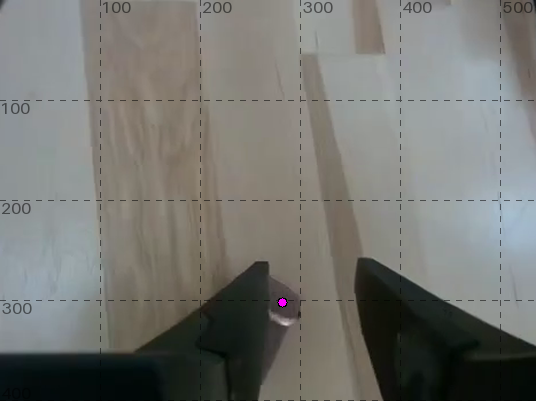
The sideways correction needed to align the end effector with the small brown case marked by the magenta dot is 1.0 centimeters to the left.
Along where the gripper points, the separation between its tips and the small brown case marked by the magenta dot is 2.7 centimeters.
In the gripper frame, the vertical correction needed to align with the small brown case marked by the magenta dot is 2.8 centimeters down.
